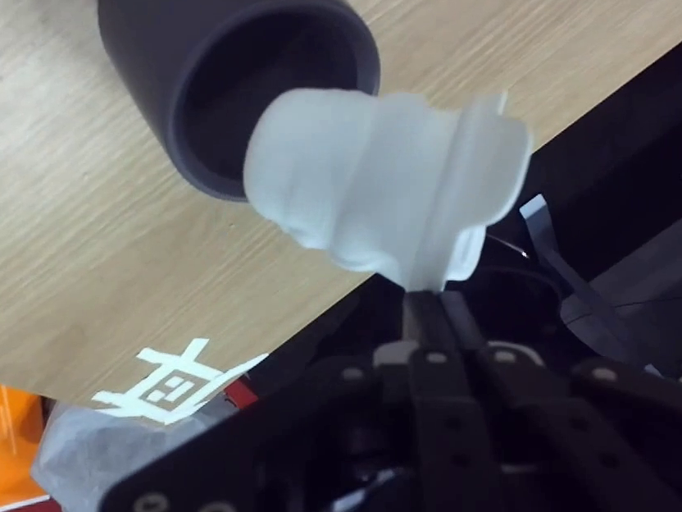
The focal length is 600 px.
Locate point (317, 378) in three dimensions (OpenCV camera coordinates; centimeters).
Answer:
(-0.5, 2.4, 11.8)

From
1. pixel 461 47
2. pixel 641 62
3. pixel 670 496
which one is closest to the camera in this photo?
pixel 670 496

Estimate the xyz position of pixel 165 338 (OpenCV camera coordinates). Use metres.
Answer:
(-0.124, 0.058, 0.421)

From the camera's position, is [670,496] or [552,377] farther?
[552,377]

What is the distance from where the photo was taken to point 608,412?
115 millimetres

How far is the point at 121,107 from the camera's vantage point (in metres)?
0.282

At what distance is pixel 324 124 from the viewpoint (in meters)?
0.175

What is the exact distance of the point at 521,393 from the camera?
11.3cm

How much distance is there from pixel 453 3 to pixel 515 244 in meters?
2.018

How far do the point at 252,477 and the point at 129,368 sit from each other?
36.4 centimetres

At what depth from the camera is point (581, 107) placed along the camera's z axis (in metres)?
0.460

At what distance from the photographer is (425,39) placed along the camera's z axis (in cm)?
34.1

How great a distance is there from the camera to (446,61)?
1.185 feet

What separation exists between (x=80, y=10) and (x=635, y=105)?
2.196 meters

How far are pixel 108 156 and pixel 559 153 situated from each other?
2.012 metres

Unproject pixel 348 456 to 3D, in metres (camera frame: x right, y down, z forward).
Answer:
(0.002, 0.041, 0.123)

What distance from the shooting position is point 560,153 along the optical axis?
2.087 m

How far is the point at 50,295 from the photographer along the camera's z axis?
343 mm

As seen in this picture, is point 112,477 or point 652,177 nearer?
point 112,477

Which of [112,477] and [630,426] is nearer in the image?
[630,426]

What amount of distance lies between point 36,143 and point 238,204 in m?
0.121

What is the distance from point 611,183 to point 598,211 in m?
0.147

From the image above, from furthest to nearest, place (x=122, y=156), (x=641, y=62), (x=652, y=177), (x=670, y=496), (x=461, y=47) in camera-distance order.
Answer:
(x=652, y=177), (x=641, y=62), (x=461, y=47), (x=122, y=156), (x=670, y=496)
